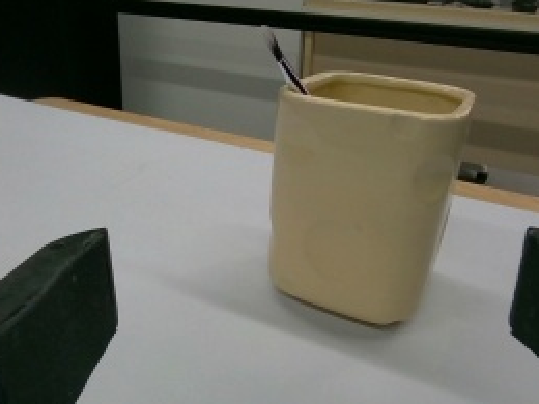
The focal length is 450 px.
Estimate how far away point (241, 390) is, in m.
0.19
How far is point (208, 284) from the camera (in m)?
0.25
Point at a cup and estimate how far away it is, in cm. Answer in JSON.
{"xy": [372, 133], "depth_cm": 18.0}
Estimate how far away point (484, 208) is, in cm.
36.1
